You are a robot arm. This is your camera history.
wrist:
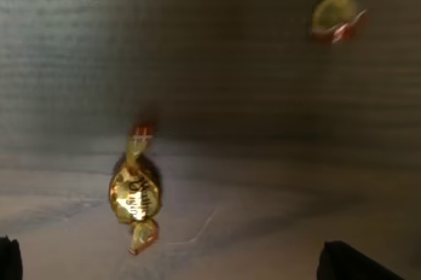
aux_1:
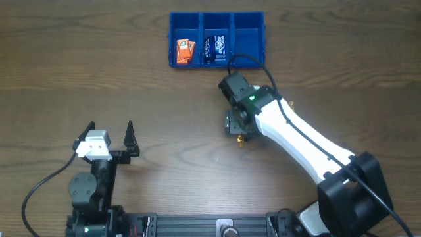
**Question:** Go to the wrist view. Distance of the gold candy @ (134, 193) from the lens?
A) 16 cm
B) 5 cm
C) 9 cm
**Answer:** A

